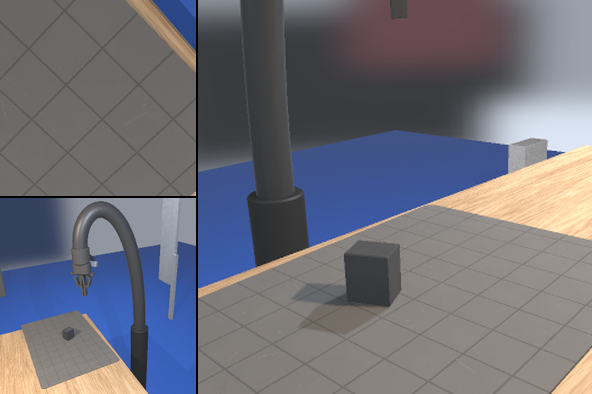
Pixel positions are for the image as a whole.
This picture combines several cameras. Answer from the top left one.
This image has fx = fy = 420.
* **the spot at (122, 14) camera distance:** 14.3 inches
* **the spot at (161, 126) distance from viewpoint:** 15.2 inches
* **the spot at (128, 9) depth value:** 14.3 inches
